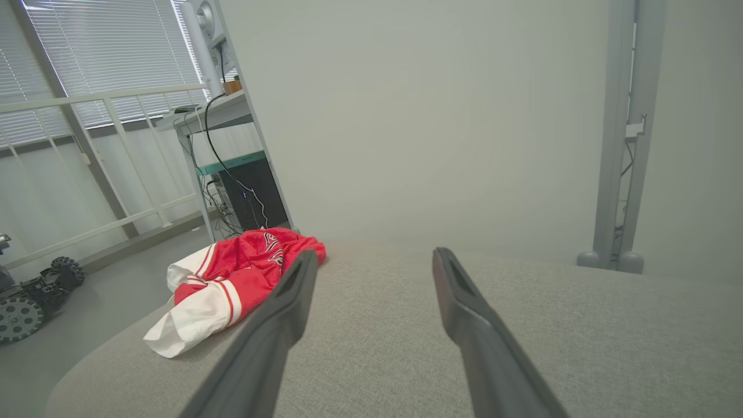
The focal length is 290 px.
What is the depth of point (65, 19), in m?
1.75
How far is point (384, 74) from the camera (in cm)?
67.3
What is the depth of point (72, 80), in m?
1.80
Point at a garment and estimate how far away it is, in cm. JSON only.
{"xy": [233, 279], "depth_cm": 43.1}
